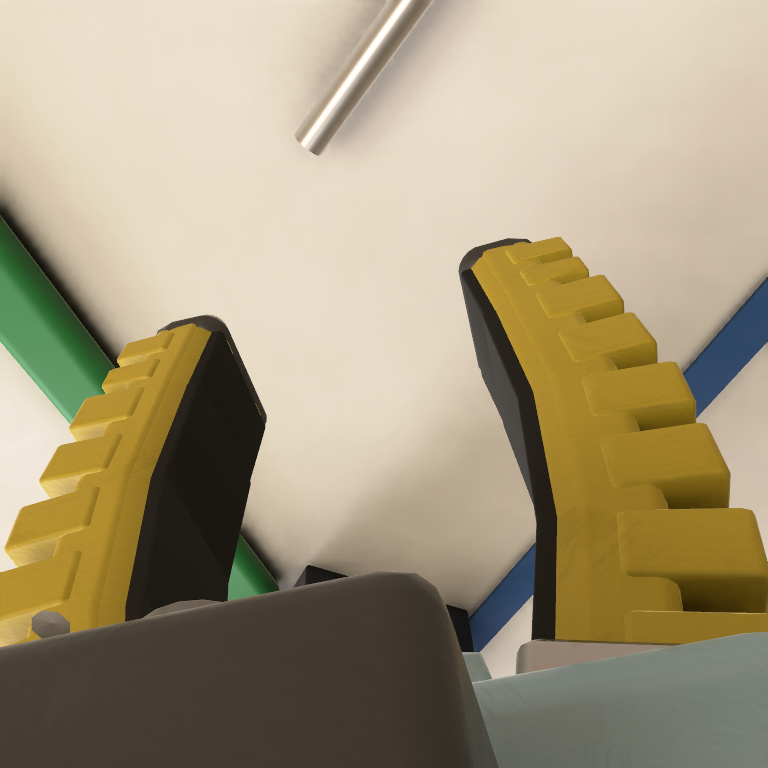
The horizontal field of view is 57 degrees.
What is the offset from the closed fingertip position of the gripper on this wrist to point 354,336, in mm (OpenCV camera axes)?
(-8, -16, 186)

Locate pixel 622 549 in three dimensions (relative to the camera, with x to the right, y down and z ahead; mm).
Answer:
(24, 17, 72)

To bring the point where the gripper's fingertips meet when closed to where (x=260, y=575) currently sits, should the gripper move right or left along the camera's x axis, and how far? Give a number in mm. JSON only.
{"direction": "left", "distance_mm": 64}

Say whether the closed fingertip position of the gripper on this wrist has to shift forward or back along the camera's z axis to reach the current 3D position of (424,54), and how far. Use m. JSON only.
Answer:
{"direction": "forward", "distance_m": 0.117}

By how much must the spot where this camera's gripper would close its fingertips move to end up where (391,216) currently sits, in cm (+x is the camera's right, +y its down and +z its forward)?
(0.9, -6.4, 15.3)

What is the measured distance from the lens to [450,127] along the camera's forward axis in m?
0.28

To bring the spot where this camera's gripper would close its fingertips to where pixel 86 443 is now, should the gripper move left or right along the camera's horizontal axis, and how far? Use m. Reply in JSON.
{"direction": "left", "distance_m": 0.041}

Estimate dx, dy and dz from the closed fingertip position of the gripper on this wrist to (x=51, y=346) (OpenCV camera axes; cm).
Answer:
(-13.7, -1.0, 16.1)

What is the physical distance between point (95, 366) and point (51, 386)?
0.02 meters

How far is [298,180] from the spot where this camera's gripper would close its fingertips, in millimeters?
164

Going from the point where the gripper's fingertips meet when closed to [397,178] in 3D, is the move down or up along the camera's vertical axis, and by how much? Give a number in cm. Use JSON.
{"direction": "up", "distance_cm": 7.7}

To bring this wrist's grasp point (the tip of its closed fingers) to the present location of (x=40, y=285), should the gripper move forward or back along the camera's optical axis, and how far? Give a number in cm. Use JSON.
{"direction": "forward", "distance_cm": 15.1}

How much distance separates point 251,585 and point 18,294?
200 mm

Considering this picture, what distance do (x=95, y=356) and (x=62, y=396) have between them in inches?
0.97

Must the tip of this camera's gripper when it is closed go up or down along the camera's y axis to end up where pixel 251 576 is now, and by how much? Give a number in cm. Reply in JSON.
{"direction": "down", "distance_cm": 11.3}

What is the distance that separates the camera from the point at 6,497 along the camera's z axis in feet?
1.24

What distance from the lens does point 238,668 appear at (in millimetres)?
34

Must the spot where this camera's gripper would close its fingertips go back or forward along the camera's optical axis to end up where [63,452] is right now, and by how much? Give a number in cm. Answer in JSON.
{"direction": "back", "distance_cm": 3.1}

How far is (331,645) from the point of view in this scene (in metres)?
0.03

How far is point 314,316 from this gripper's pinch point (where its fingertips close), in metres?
0.18
